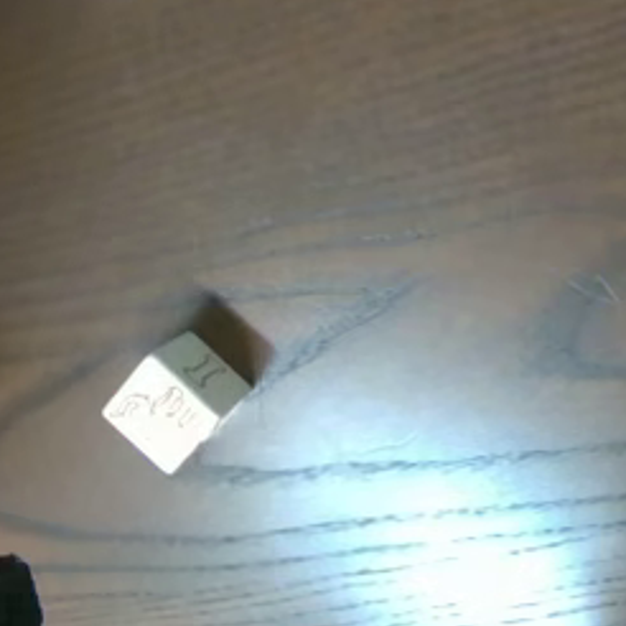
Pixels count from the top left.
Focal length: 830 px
[request] Tell me the distance from the viewpoint to the block seen at [179, 393].
[A] 3 inches
[B] 5 inches
[C] 20 inches
[D] 10 inches
[reply] D
[request] Test: the block seen at [179, 393] width greater than 0.7 inches?
[A] Yes
[B] No
[reply] A
